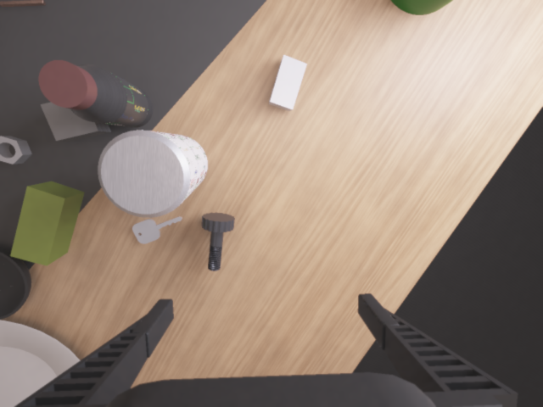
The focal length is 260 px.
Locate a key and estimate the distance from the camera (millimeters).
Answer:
(150, 229), 320 millimeters

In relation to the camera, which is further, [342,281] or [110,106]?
[342,281]

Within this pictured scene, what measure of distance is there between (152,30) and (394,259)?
1.360 ft

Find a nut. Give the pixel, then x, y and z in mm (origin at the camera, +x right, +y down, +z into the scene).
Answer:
[19,150], at (-265, -56, 274)

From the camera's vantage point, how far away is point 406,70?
1.042ft

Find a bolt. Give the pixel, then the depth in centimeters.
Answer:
(217,226), 29.5 centimeters

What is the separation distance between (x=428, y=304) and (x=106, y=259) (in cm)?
163.4

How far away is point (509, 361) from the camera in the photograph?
63.84 inches

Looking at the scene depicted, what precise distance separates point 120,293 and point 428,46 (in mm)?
492

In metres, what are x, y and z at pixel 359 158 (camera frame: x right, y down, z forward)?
(0.113, -0.058, 0.335)

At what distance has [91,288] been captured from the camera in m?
0.33

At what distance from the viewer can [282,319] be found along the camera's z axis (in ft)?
1.23

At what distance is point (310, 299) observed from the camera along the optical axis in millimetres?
374

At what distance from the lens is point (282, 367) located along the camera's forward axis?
0.40 metres

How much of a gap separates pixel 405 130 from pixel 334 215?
14.1cm

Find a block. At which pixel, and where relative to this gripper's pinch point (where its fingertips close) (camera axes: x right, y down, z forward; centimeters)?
(287, 83), offset (2.0, -19.1, 13.8)

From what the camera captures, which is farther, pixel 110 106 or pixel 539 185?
pixel 539 185

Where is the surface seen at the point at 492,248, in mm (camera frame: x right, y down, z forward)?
(1199, 246, 1414)

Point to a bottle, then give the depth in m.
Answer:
(95, 94), 0.190 m

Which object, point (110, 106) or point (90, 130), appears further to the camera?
point (90, 130)

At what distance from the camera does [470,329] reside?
5.002ft

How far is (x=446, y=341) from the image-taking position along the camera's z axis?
1.52 m

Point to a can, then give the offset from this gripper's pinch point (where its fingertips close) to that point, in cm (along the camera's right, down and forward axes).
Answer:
[150,171], offset (-8.6, -8.3, 4.2)
